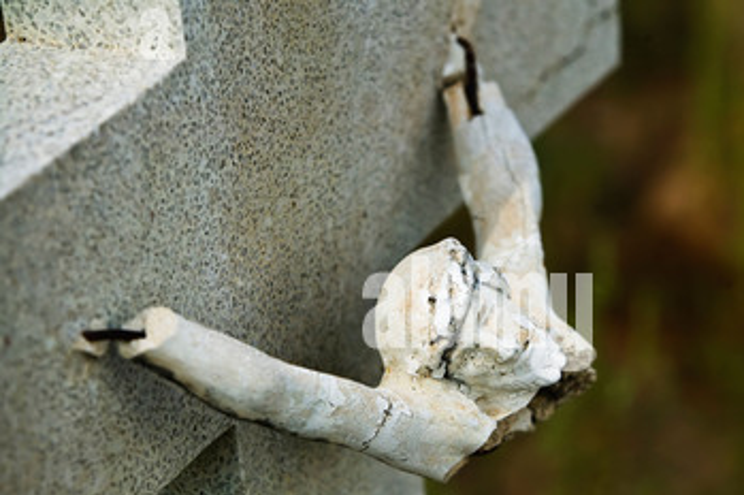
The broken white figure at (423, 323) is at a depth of 89.0 cm.
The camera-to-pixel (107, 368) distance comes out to 84.1 cm.
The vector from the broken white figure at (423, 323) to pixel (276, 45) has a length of 13.1 cm.
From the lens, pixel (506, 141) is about 102.7 cm away.
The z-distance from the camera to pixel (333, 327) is 98.6 cm.
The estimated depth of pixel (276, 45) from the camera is 91.3 cm.
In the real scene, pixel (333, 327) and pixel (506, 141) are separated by 12.2 cm, point to point.
